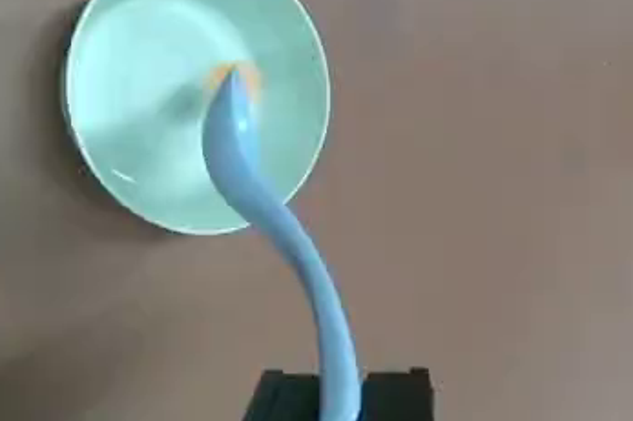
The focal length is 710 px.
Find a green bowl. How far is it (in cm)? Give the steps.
Pixel: (188, 11)
Edges: (84, 156), (309, 20)
Apparent span = sqrt((309 - 84)^2 + (156 - 20)^2) = 263 px
Actual span ≈ 11.6 cm
Distance = focal length * actual span / apparent span = 710 * 11.6 / 263 = 31.3 cm
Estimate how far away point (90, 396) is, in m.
0.314
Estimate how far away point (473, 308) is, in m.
0.485
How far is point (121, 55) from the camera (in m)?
0.307
